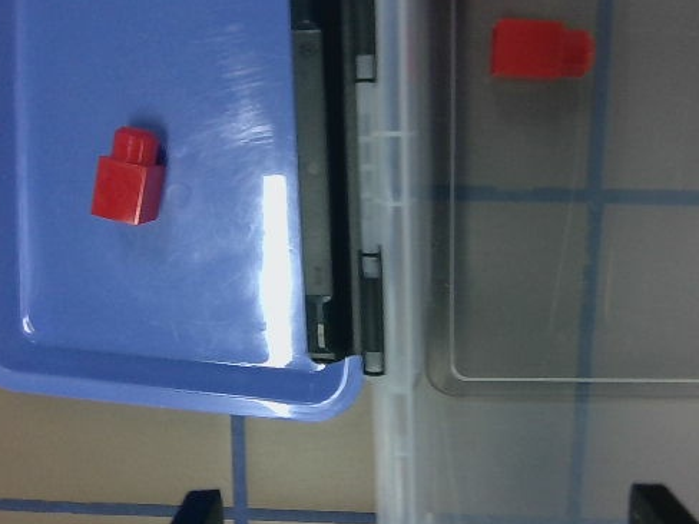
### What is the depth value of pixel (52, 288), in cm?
46.5 centimetres

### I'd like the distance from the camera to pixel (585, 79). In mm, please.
412 millimetres

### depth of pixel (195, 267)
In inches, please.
17.9 inches

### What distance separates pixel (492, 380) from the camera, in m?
0.454 metres

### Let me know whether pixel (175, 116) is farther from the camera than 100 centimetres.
no

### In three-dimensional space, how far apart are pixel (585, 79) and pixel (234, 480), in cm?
36.6 centimetres

